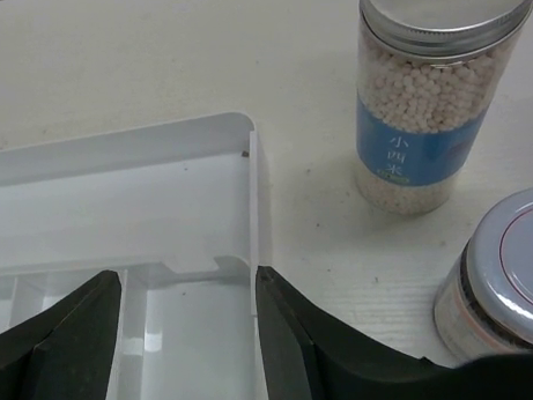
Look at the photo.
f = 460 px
(1) Estimate the distance between the fingertips and the white-lidded jar seen at 502,302. Reply in plain English.
Solution: The gap is 11.4 cm.
